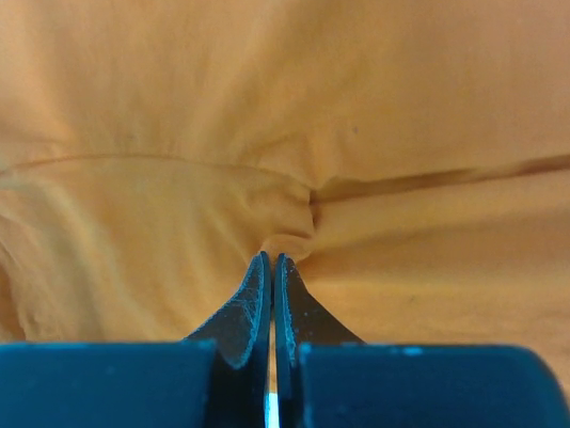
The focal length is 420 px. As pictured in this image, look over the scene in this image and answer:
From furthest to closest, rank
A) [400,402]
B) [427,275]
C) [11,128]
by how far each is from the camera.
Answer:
[11,128], [427,275], [400,402]

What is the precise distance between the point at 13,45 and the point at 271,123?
136 millimetres

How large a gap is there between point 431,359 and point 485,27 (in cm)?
13.3

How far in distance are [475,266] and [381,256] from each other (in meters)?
0.034

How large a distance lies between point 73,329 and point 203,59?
168mm

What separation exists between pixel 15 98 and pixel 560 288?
0.817 ft

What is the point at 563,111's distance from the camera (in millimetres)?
133

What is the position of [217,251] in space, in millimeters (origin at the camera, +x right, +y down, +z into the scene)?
(-30, 16, 184)

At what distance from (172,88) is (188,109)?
0.042 feet

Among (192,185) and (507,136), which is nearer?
(507,136)

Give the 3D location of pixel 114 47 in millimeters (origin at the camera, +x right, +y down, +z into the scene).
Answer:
(-75, -74, 181)

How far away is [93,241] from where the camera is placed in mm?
206

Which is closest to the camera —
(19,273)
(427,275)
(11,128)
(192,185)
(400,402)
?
(400,402)

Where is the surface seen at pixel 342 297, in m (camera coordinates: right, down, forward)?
(0.024, 0.035, 0.175)

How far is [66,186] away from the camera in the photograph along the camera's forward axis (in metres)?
0.198

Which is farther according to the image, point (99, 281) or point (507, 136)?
point (99, 281)

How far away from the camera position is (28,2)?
0.622 ft

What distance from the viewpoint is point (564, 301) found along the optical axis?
149 millimetres

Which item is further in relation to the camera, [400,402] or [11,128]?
[11,128]

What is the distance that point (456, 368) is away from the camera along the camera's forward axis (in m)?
0.033

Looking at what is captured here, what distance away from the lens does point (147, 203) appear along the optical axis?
0.193 metres

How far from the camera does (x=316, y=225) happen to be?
0.549ft

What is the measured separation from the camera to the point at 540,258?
0.147 metres
